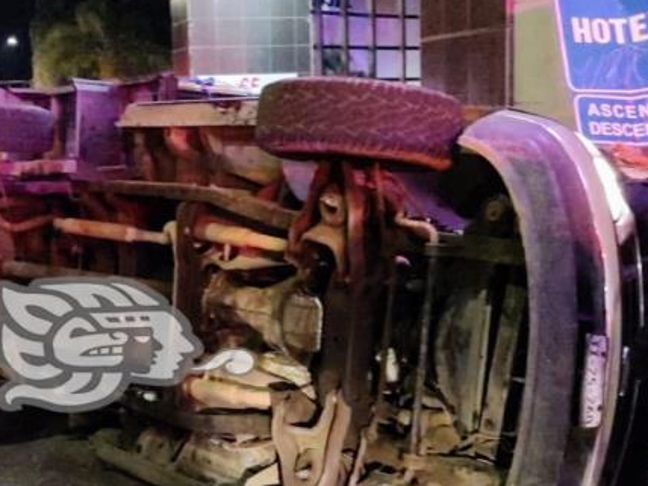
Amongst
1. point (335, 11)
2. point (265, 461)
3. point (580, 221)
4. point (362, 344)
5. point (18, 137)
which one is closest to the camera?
point (580, 221)

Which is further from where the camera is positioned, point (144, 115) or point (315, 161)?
point (144, 115)

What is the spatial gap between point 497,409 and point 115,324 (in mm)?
2190

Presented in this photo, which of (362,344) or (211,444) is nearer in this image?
(362,344)

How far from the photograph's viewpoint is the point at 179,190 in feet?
15.0

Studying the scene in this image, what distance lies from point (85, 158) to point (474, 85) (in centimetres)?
396

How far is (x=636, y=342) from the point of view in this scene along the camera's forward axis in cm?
274

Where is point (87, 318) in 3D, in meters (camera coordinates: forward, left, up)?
(5.26, 1.20, -0.38)

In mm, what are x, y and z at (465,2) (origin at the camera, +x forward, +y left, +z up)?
(8638, -1134, 1936)

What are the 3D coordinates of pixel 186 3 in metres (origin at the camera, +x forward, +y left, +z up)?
(15.39, 2.00, 3.49)

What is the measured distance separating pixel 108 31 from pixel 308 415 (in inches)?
726

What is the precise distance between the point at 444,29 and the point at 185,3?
739 centimetres

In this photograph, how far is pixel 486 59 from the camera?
8444 mm

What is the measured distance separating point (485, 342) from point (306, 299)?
707mm

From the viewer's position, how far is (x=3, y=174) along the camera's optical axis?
5.91 meters

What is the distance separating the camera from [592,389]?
302 cm

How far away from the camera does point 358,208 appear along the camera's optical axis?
3.56 meters

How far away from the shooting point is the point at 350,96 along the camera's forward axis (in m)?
3.31

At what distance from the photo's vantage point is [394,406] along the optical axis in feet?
12.8

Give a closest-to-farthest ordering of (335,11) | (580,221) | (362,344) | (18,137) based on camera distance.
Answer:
(580,221) < (362,344) < (18,137) < (335,11)

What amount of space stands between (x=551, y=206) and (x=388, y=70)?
1323 centimetres

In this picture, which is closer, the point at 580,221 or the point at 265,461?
the point at 580,221

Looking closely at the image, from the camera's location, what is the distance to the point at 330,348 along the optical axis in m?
3.76
